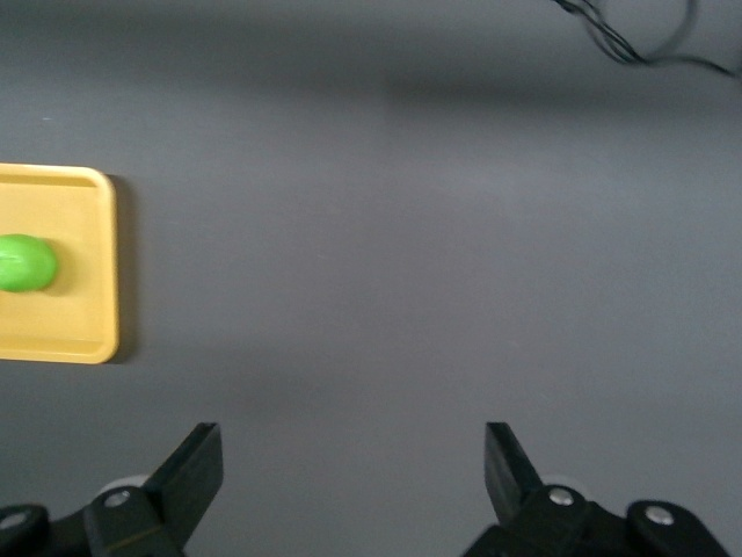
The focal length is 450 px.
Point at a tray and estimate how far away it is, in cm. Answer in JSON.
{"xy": [99, 267], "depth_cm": 62.3}
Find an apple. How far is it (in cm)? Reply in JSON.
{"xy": [26, 262], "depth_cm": 56.4}
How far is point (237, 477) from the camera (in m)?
0.66
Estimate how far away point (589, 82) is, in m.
0.58
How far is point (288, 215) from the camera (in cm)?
61.0
